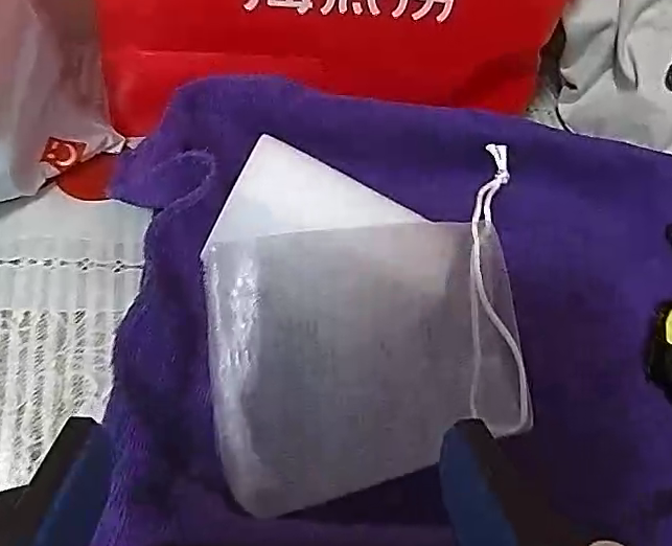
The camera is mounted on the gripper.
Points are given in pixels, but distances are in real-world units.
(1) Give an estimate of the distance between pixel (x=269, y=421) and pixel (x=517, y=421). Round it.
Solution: 0.09m.
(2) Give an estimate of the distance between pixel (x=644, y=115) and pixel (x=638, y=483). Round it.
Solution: 0.21m.
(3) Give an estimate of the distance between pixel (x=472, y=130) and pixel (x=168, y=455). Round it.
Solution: 0.21m.
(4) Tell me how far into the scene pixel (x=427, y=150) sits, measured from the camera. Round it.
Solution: 0.31m.
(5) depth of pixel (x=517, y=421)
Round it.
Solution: 0.22m.
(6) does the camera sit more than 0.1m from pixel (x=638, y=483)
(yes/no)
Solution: Yes.
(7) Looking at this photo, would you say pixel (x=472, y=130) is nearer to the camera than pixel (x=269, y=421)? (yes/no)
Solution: No.
